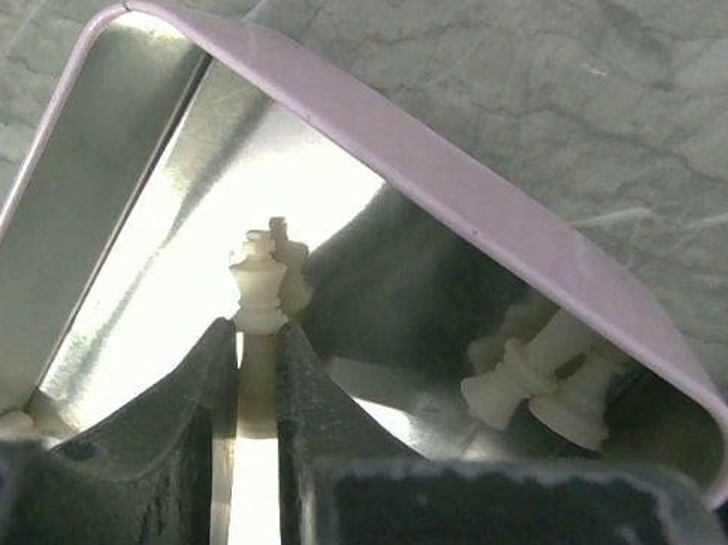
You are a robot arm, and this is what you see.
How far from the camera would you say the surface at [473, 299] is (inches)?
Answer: 5.6 in.
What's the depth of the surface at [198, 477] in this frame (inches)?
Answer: I'd estimate 3.0 in.
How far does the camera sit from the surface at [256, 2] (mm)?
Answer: Close to 137 mm.
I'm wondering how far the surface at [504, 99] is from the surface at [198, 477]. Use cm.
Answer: Around 9.4 cm, point to point.
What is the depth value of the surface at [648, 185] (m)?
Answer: Maybe 0.130 m.
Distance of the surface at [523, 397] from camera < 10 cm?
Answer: no
